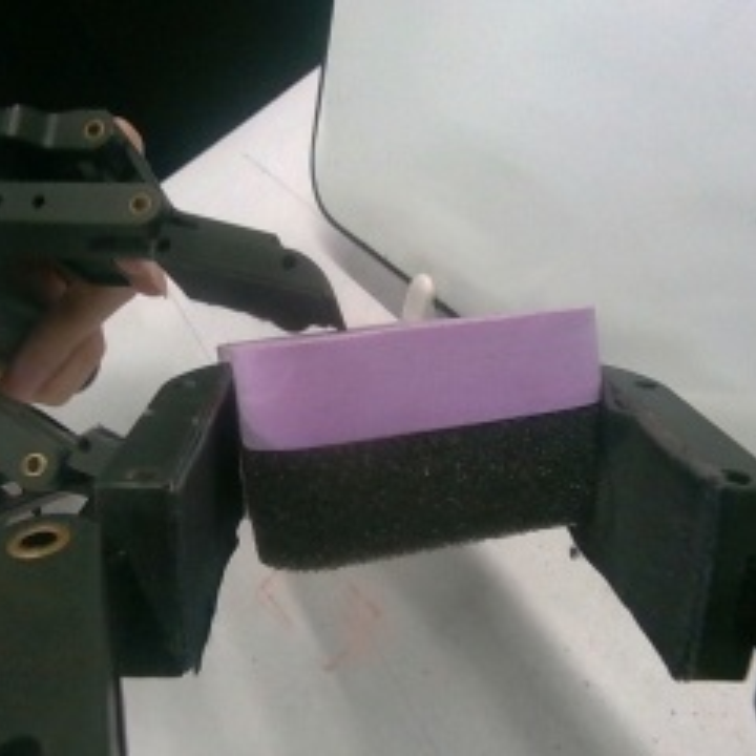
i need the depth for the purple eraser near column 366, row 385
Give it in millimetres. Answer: 86mm
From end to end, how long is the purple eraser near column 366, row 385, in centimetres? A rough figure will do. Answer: 5cm
